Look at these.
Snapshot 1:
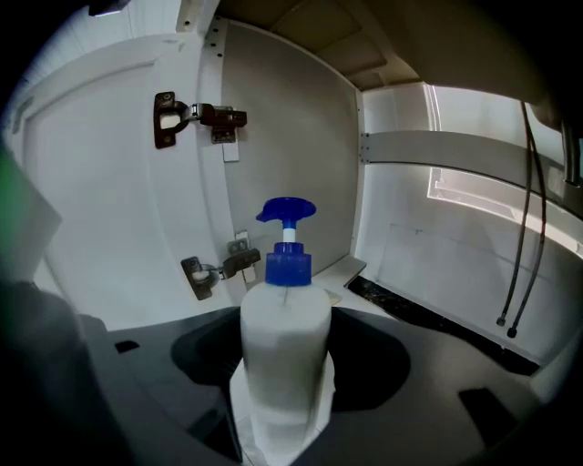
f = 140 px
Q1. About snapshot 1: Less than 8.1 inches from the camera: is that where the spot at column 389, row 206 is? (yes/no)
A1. No.

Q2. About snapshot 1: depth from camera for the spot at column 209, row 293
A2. Approximately 6.4 inches.

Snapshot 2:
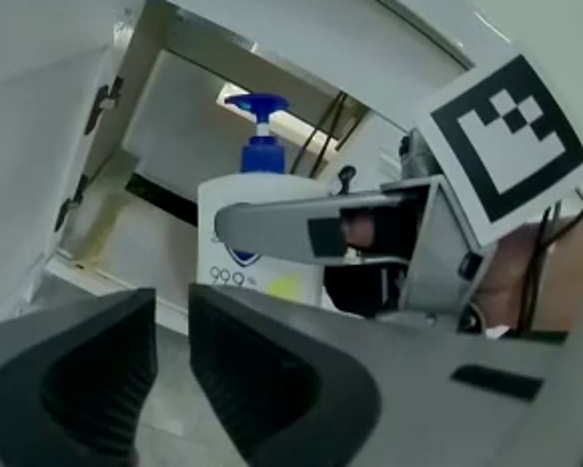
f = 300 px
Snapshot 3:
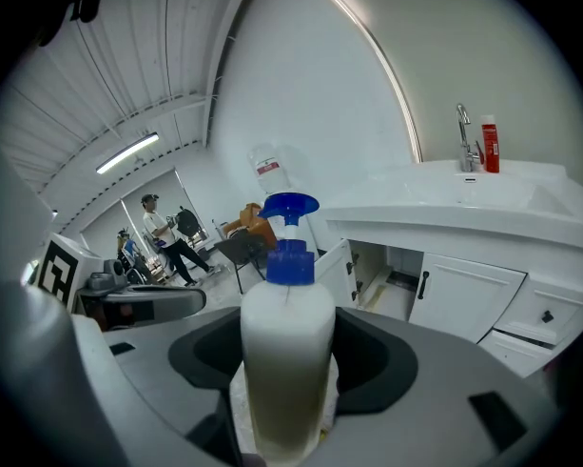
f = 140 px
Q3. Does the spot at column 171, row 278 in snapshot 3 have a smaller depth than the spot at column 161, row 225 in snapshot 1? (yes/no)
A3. No.

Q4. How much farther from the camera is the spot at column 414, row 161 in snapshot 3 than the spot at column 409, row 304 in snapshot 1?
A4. 7.9 inches.

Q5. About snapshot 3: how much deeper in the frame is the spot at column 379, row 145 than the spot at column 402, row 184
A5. Approximately 8.8 inches.

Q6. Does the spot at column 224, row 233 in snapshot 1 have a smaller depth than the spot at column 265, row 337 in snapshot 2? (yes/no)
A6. No.

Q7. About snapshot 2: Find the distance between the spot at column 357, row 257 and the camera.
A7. Approximately 6.3 inches.

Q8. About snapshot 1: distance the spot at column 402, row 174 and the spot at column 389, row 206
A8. Approximately 4.0 inches.

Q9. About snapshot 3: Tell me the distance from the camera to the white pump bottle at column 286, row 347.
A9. Approximately 2.4 inches.

